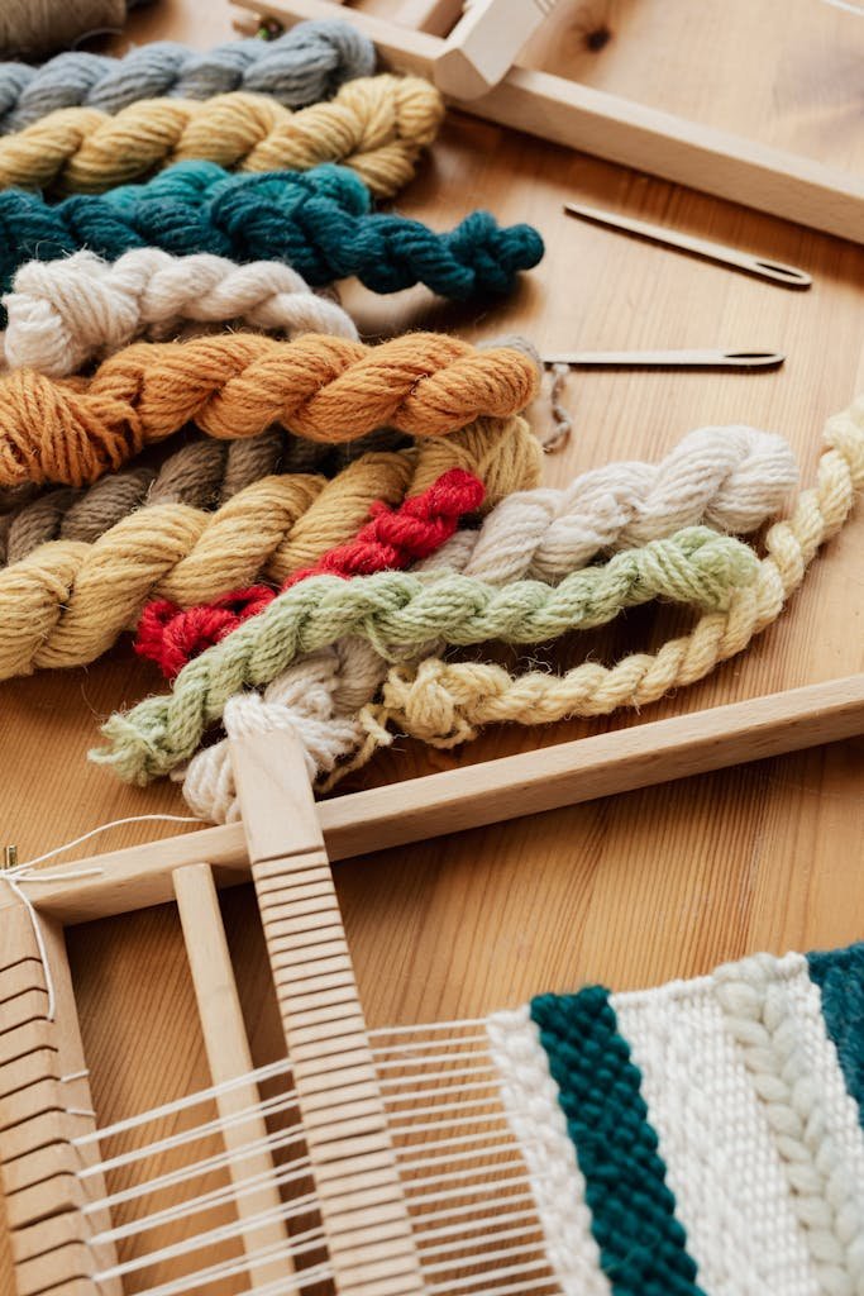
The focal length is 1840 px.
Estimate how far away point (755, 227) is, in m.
0.631
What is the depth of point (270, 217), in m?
0.577
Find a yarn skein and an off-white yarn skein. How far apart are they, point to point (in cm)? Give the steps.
Yarn skein: at (407, 627), depth ≈ 52.1 cm
Off-white yarn skein: at (519, 551), depth ≈ 54.3 cm
Difference across the image ≈ 4.0 cm
Depth difference = 54.3 − 52.1 = 2.2 cm
Total distance = √(difference across the image² + depth difference²) = √(4.0² + 2.2²) = 4.6 cm
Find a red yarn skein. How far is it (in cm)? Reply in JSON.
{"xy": [344, 561], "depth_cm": 53.8}
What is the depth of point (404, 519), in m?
0.541
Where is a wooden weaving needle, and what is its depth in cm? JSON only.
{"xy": [693, 247], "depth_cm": 62.5}
